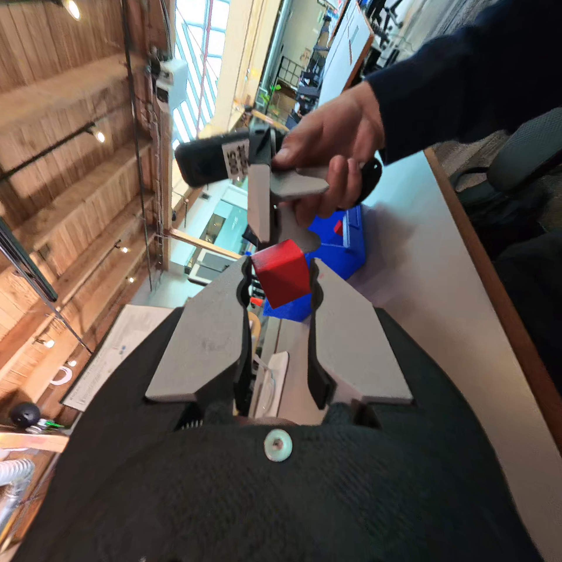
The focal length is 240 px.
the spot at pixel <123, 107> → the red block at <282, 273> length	523.5 cm
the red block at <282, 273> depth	14.1 cm
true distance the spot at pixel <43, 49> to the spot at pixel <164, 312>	356.6 cm
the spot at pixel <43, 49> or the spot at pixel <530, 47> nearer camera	the spot at pixel <530, 47>
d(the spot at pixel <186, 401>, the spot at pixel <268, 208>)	12.3 cm
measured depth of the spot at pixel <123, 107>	378.1 cm
